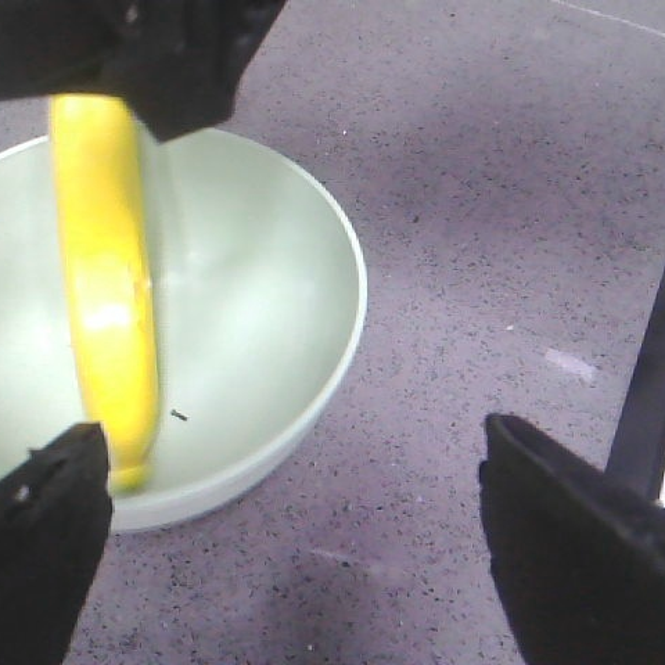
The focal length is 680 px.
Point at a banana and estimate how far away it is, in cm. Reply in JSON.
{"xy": [110, 297], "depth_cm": 30.5}
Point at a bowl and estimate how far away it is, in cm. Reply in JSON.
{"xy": [266, 265], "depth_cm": 34.8}
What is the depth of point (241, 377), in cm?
33.7
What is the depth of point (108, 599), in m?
0.292
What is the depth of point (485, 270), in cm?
41.3
